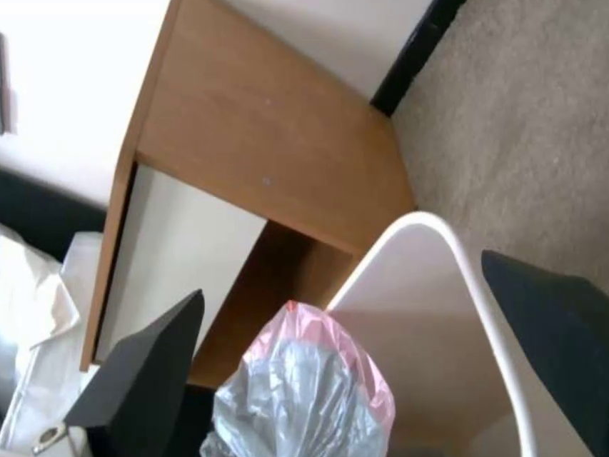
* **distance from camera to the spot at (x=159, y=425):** 0.097 m
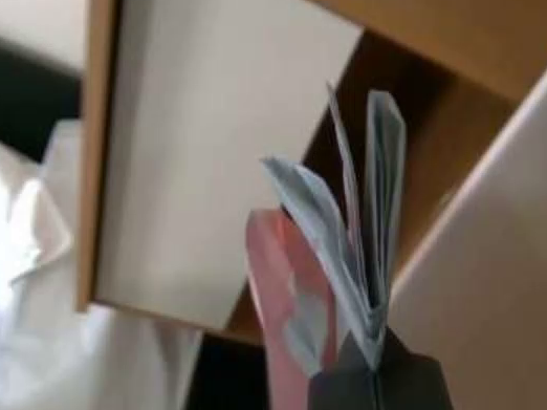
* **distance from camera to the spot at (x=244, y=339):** 0.614 m
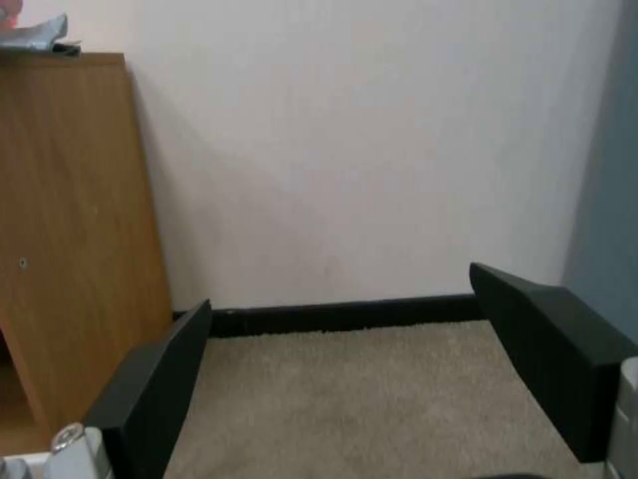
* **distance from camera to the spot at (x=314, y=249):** 0.650 m
